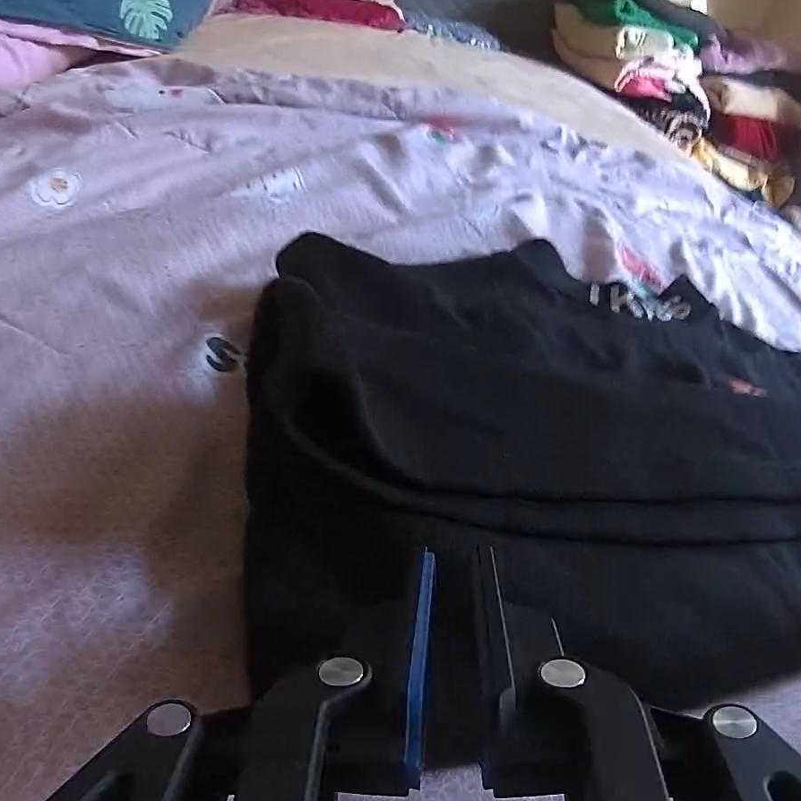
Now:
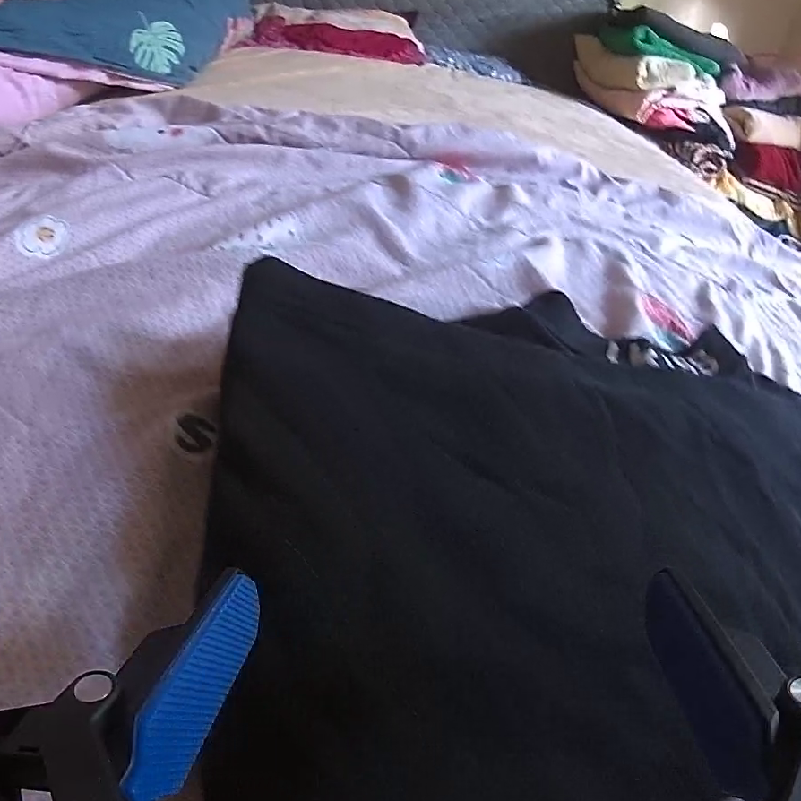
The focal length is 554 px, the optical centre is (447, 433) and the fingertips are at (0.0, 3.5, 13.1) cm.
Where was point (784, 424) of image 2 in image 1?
[754, 372]
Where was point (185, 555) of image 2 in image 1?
[227, 458]
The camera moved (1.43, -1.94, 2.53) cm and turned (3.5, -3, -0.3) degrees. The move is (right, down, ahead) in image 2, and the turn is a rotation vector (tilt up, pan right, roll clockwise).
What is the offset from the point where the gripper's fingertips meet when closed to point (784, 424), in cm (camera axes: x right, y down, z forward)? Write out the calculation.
Same point in image 1: (754, 372)
Lens distortion: too large to triangulate
Depth ~ 27.4 cm
Right of the camera ~ 19.2 cm
Down from the camera ~ -0.5 cm
Offset = (right, down, depth) - fingertips = (19.2, -0.5, 27.4) - (0.0, 3.5, 13.1) = (19.2, -4.0, 14.3) cm
Between the fingers? no
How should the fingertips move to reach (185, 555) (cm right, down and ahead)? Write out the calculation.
Same point in image 1: (227, 458)
Lens distortion: too large to triangulate
Depth ~ 15.8 cm
Right of the camera ~ -8.3 cm
Down from the camera ~ 3.9 cm
Offset = (right, down, depth) - fingertips = (-8.3, 3.9, 15.8) - (0.0, 3.5, 13.1) = (-8.3, 0.4, 2.7) cm
Between the fingers? no
